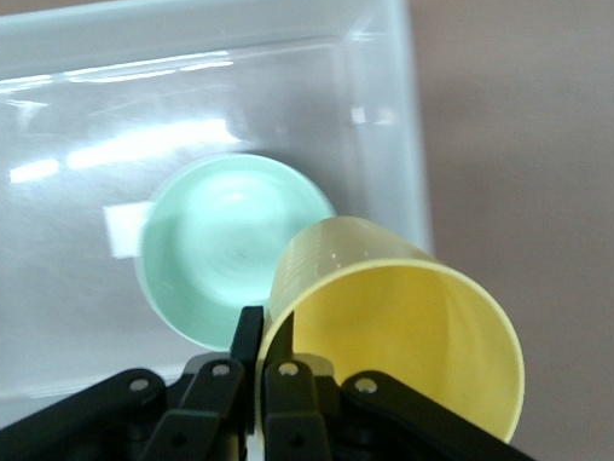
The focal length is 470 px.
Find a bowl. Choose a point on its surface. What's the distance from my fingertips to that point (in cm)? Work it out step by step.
Where the fingertips would meet: pixel (265, 353), depth ~ 16.4 cm
Bowl: pixel (222, 237), depth ~ 32.3 cm
Ahead = object depth - fingertip depth = 32.3 - 16.4 = 15.9 cm
Right of the fingertips ~ -3.9 cm
Down from the fingertips ~ -2.0 cm
Straight-line distance = sqrt(ahead**2 + right**2 + down**2) = sqrt(15.9**2 + (-3.9)**2 + (-2.0)**2) = 16.5 cm
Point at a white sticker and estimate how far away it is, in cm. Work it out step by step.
Position in the image: (122, 232)
Opposite edges: (125, 205), (132, 257)
Apparent span = sqrt((132 - 125)**2 + (257 - 205)**2) = 52 px
Actual span ~ 3.6 cm
Depth = focal length * actual span / apparent span = 470 * 3.6 / 52 = 32.5 cm
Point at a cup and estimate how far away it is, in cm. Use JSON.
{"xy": [400, 335], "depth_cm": 19.9}
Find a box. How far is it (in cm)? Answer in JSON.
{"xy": [388, 39], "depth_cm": 22.7}
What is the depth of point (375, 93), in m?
0.281
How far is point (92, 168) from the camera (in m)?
0.314
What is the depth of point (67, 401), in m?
0.104
